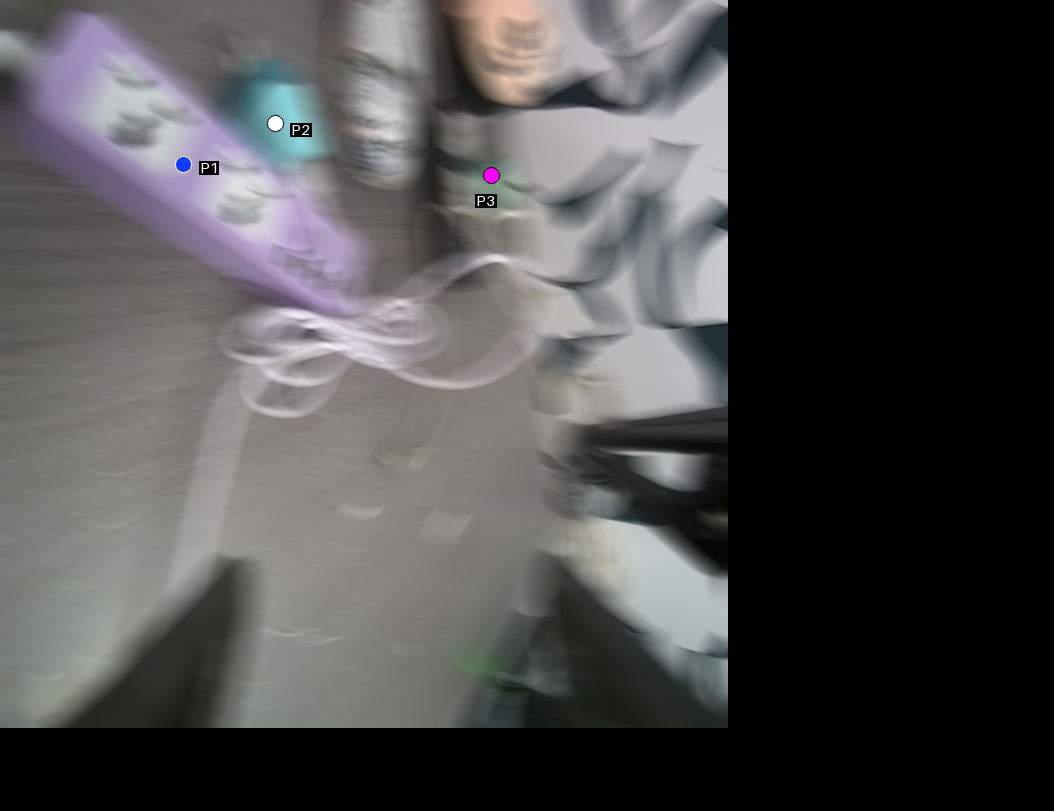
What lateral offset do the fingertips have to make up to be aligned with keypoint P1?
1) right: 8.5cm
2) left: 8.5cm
2
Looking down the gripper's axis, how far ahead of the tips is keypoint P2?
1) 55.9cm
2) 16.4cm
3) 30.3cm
2
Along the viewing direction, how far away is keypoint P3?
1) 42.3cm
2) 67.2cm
1
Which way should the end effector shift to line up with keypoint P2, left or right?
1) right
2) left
2
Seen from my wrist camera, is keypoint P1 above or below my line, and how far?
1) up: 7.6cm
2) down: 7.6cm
1
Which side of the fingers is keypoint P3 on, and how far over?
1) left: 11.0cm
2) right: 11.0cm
2
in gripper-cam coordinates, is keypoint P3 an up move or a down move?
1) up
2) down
1
